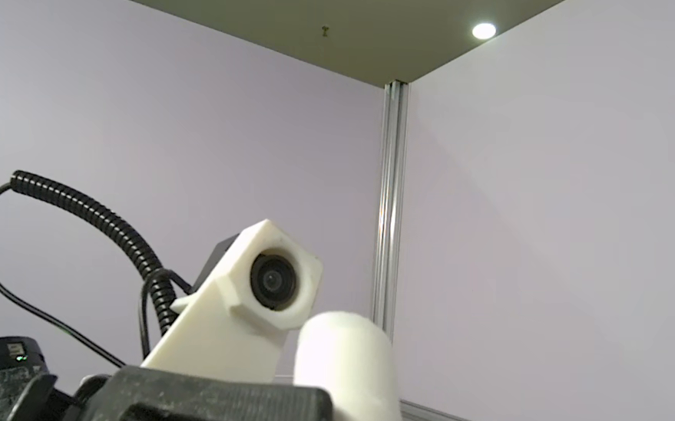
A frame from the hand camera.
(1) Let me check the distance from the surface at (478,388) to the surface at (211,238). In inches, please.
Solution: ~17.9 inches
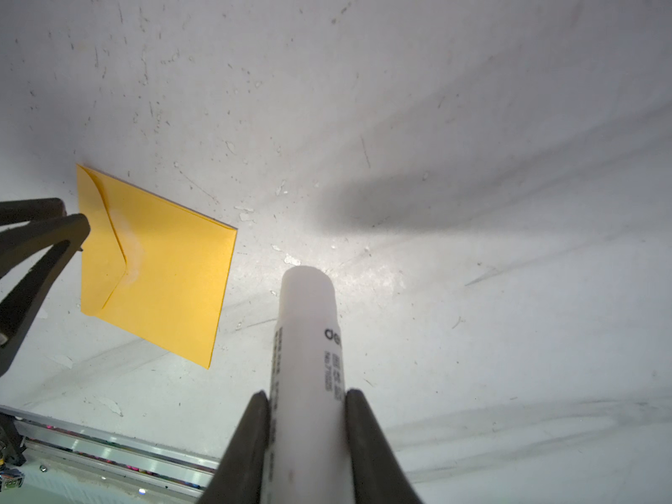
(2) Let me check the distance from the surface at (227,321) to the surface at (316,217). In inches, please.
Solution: ~3.8 inches
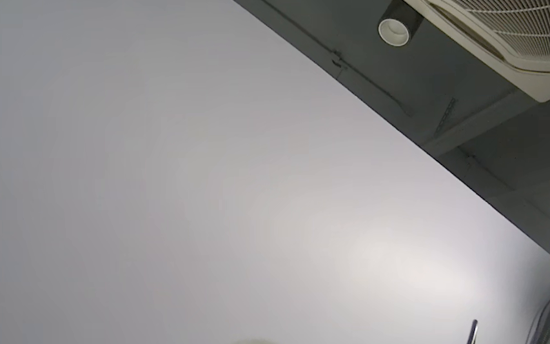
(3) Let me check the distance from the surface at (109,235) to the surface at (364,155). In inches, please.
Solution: ~16.3 inches
